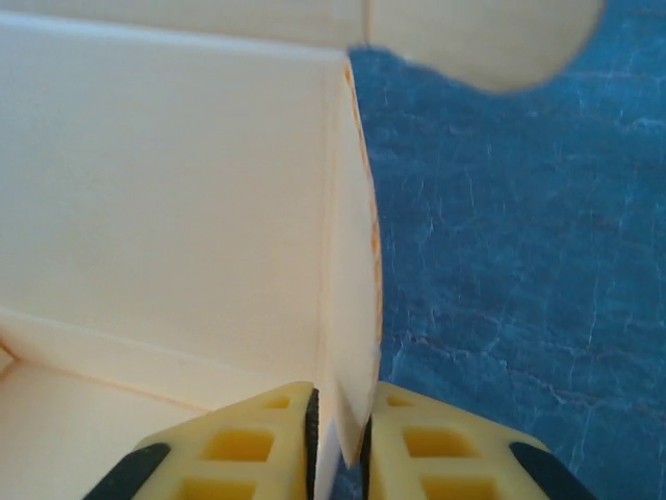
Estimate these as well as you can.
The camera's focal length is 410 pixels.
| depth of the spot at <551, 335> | 16.2 centimeters |
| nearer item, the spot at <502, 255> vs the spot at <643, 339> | the spot at <643, 339> |
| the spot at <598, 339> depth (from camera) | 15.7 centimeters |
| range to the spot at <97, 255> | 13.1 centimeters |
